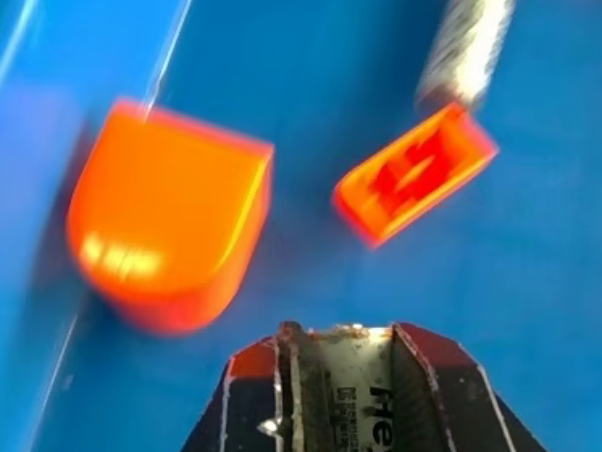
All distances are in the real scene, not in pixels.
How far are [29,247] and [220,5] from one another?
0.283ft

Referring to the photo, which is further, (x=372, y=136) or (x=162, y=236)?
(x=372, y=136)

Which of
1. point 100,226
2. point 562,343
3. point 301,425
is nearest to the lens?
point 301,425

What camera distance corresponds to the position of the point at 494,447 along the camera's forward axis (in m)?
0.066

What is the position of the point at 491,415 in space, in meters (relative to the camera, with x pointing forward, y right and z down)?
(0.070, 0.021, 0.021)

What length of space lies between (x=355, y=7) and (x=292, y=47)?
0.020 meters

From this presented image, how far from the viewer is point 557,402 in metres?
0.138

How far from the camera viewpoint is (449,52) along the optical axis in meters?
0.154

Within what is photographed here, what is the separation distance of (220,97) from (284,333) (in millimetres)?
83

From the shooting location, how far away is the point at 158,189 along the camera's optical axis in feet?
0.382

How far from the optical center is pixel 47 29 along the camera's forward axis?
105mm

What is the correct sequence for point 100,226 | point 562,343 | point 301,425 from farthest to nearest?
point 562,343, point 100,226, point 301,425

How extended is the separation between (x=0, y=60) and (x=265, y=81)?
76mm

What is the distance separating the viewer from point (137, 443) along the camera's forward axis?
12.7cm

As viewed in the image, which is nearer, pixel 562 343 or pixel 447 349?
pixel 447 349

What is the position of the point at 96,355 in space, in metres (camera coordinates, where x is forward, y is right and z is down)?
(0.133, -0.044, 0.028)

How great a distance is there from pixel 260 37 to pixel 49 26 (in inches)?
2.73

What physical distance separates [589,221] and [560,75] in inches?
1.54

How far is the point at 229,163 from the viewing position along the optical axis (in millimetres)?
119

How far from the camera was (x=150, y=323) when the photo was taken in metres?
0.127

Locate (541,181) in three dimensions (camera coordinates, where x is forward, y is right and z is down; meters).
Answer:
(0.156, 0.057, -0.010)

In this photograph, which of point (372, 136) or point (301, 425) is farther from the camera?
point (372, 136)

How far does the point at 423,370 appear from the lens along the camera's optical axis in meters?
0.078
